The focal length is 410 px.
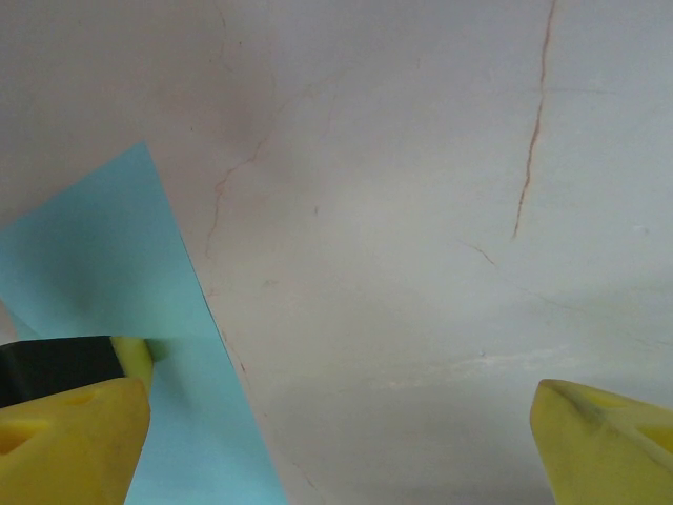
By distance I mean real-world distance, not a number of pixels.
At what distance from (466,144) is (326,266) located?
0.194 feet

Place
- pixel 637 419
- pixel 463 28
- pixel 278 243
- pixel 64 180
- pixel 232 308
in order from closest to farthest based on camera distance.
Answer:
pixel 637 419, pixel 463 28, pixel 278 243, pixel 232 308, pixel 64 180

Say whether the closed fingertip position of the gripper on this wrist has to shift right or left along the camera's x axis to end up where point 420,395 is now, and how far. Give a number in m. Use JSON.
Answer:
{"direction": "right", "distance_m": 0.027}

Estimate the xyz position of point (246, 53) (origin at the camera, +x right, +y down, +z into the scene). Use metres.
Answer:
(-0.028, -0.063, 0.131)

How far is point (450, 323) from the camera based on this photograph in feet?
0.405

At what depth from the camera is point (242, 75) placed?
134 millimetres

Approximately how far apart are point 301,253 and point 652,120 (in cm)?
10.1

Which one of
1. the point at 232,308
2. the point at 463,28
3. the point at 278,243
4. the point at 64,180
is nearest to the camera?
the point at 463,28

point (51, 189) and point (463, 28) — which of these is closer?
point (463, 28)

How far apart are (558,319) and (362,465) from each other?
9.4cm

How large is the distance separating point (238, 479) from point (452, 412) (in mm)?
125

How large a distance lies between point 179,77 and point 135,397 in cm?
11.1

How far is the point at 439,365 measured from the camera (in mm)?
129

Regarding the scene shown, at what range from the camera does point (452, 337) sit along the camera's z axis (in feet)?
0.408

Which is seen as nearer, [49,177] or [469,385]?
[469,385]

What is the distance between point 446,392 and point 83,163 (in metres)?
0.183

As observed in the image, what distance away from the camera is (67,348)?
157mm

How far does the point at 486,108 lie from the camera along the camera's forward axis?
10.2 cm

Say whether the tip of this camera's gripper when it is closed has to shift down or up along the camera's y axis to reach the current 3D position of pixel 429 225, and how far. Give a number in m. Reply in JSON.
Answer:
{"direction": "up", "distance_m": 0.041}

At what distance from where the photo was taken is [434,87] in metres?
0.107

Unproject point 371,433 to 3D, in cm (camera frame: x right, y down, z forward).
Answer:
(1.4, 6.7, 15.1)

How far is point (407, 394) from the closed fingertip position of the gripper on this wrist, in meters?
0.052

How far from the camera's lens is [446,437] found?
5.35 inches

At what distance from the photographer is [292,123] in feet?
0.427

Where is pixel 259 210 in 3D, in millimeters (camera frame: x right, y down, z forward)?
(-27, -15, 146)

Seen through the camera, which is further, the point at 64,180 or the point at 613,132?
the point at 64,180

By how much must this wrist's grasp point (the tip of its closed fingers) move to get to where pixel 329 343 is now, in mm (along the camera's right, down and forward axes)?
(-3, -1, 54)
